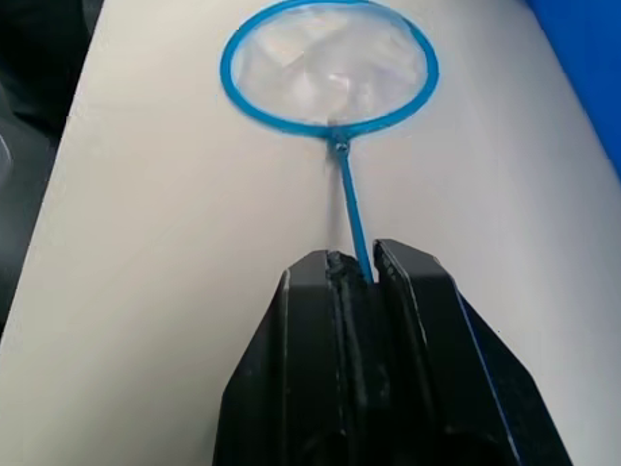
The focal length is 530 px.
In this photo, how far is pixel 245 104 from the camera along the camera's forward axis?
0.162 m

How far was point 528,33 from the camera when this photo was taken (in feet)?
0.612

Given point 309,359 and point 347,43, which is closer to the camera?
point 309,359

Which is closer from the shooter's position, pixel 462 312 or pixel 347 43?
pixel 462 312

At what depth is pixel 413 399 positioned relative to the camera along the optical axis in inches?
2.39

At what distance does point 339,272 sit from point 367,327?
0.012m

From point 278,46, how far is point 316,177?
0.056m

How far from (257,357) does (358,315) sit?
14 millimetres

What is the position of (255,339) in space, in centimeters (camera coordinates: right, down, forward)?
(-0.7, 1.4, 6.9)

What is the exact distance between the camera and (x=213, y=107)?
0.165 metres

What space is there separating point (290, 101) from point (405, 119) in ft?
0.117

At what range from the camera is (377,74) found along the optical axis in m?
0.169

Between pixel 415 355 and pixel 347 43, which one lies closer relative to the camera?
pixel 415 355

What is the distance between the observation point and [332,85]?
16.7cm

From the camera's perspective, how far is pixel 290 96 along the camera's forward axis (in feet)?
0.541

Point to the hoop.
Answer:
(328, 65)

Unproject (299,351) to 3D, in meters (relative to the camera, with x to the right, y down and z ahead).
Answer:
(-0.001, 0.014, 0.064)

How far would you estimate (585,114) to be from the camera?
0.544ft
